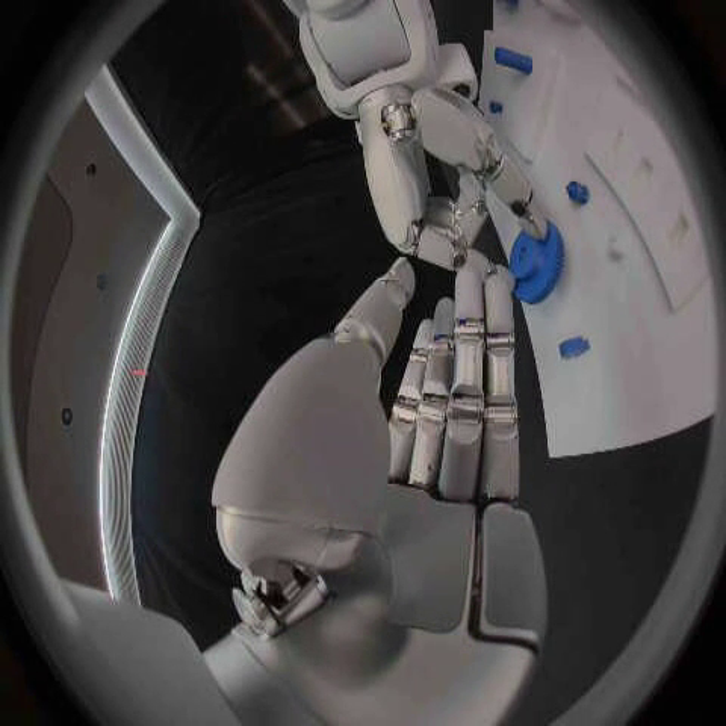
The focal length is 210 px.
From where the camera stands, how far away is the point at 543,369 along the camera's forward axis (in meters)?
0.189

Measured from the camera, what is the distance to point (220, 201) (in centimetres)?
108.3

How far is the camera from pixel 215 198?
3.475ft
